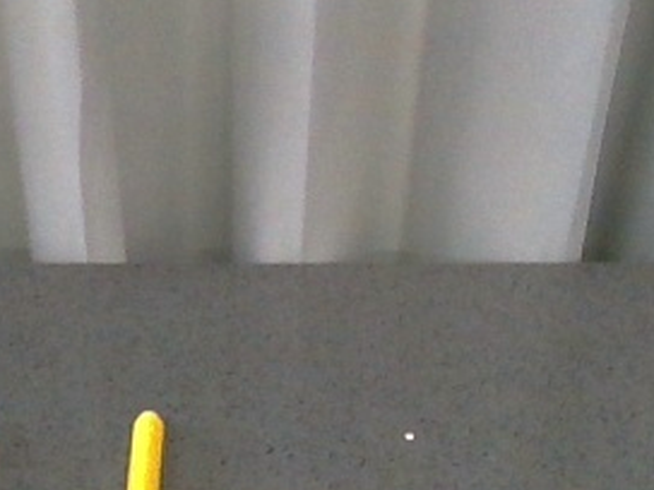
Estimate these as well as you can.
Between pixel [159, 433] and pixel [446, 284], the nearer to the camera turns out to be pixel [159, 433].
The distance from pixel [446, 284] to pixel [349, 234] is 8.4 centimeters.
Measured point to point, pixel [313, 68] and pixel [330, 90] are 2.4 centimeters apart.
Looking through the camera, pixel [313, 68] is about 58.3 centimeters away.
